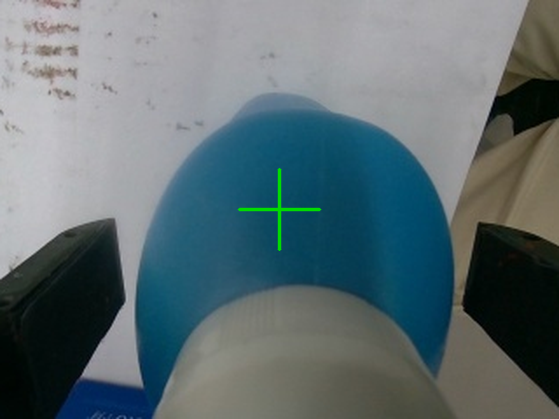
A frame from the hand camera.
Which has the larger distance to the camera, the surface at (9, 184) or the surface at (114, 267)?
The surface at (9, 184)
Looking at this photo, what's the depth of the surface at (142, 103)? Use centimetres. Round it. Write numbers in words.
Twenty-one centimetres
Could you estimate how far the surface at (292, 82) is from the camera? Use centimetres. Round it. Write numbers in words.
Twenty-one centimetres
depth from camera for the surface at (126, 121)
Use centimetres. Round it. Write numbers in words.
Twenty-one centimetres
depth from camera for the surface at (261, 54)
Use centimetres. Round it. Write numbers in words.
Twenty centimetres
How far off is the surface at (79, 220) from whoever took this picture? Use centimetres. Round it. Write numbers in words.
Twenty-two centimetres
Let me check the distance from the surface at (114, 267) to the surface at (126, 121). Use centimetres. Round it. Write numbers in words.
Fourteen centimetres
